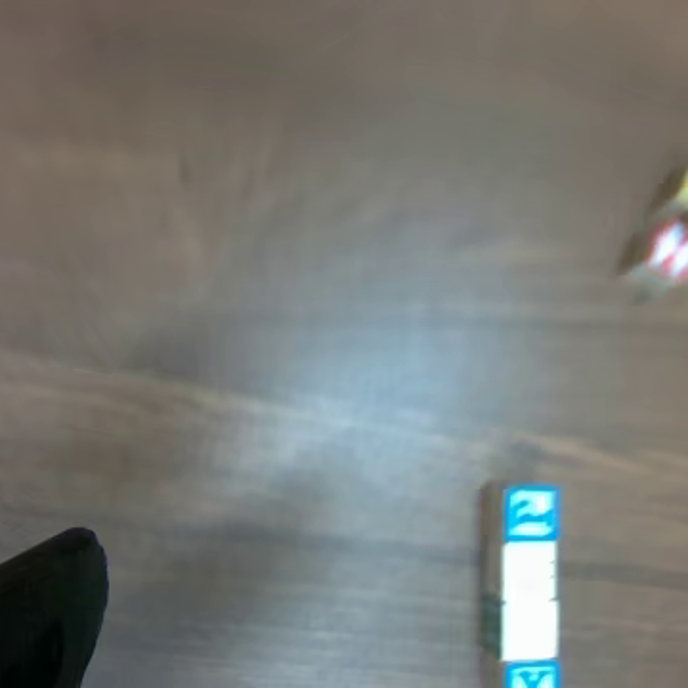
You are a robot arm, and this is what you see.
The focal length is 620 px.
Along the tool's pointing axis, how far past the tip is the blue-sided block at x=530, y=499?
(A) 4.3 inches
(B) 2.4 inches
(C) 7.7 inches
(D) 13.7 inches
C
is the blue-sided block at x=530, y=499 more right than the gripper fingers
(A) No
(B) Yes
B
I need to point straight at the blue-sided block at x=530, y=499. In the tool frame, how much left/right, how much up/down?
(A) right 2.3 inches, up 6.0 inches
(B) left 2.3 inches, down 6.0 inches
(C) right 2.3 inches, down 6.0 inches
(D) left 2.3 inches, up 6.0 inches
C
